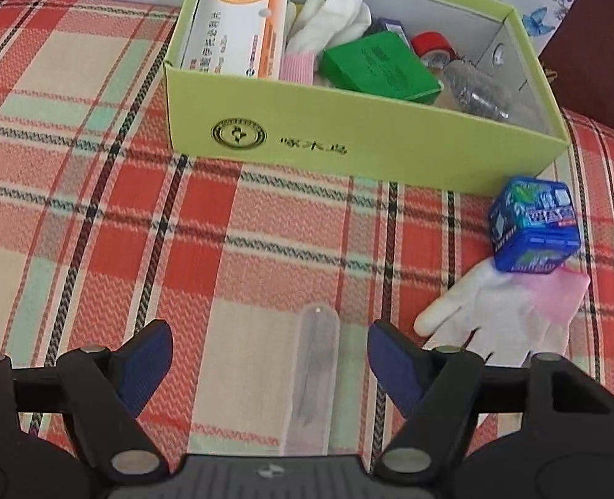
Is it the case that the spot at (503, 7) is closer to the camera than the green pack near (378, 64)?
no
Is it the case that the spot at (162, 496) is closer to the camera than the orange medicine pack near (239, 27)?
yes
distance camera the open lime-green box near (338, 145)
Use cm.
29.9 cm
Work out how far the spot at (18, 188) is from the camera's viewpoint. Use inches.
10.8 in
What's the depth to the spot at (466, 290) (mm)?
313 mm
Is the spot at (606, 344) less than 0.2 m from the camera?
no
